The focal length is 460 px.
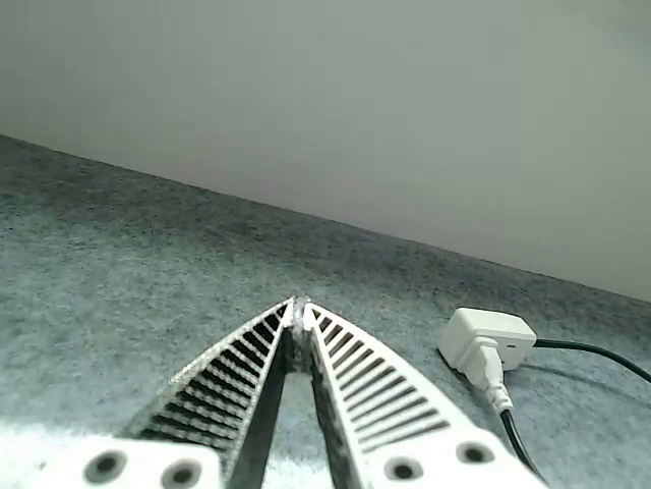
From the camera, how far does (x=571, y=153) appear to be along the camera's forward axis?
37.2 cm

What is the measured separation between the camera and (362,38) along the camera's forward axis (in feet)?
1.036

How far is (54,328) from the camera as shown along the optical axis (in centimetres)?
18.5

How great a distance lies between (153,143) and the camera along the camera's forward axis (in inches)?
13.21

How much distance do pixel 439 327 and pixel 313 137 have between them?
0.166 metres

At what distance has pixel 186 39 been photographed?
30.5cm

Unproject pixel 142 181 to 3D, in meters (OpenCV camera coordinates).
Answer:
(-0.129, -0.045, 0.326)

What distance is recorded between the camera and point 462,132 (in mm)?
355

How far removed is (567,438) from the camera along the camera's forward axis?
0.741ft

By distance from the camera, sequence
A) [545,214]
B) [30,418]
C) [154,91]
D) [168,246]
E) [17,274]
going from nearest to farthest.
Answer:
[30,418]
[17,274]
[168,246]
[154,91]
[545,214]

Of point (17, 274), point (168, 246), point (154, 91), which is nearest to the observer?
point (17, 274)

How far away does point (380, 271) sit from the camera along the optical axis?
32.1cm

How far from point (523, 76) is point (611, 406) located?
0.230m

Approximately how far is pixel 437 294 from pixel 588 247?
0.189 meters

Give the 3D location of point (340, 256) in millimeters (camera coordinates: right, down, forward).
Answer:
(10, 7, 323)

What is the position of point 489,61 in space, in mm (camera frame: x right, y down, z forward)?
(118, -132, 332)

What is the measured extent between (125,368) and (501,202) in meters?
0.317

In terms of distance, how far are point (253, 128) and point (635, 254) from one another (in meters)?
0.360

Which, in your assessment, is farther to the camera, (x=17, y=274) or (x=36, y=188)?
(x=36, y=188)

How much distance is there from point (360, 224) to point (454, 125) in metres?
0.105

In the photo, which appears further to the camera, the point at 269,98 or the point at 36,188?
the point at 269,98

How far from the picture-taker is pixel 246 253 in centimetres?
28.5

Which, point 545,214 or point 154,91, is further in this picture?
point 545,214
